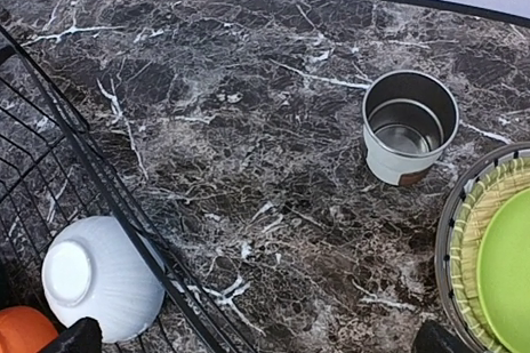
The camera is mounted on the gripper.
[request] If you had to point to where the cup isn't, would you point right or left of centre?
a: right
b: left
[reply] a
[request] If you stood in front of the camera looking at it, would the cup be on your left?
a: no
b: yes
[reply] a
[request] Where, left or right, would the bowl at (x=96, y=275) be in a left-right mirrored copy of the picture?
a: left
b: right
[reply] b
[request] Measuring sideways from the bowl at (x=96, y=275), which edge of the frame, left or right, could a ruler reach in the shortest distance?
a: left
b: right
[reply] a
